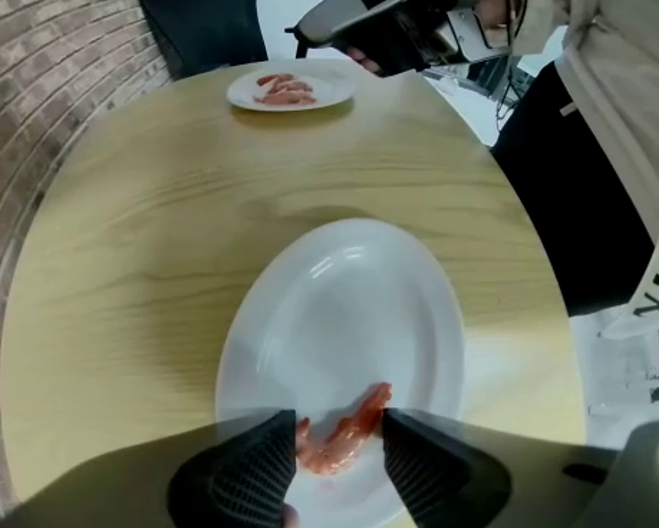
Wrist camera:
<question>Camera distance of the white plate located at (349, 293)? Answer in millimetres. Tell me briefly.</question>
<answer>It's about 122 mm away.</answer>
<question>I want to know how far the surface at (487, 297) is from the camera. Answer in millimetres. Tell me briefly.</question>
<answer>That's 130 mm.</answer>
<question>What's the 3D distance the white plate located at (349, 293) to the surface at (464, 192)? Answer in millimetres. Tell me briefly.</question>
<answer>They're about 147 mm apart.</answer>
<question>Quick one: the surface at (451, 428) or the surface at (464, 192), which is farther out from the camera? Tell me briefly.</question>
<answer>It would be the surface at (464, 192).</answer>
